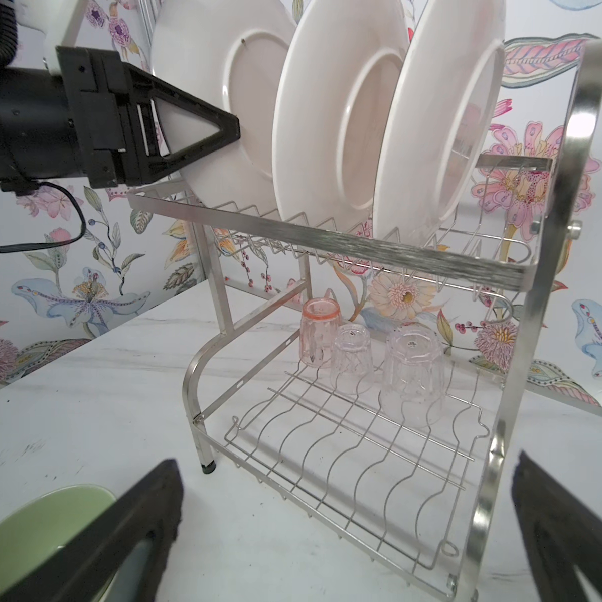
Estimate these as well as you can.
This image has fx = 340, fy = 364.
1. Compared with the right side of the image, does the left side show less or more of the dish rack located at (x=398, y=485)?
less
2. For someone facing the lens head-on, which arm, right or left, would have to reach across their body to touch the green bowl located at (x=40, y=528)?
left
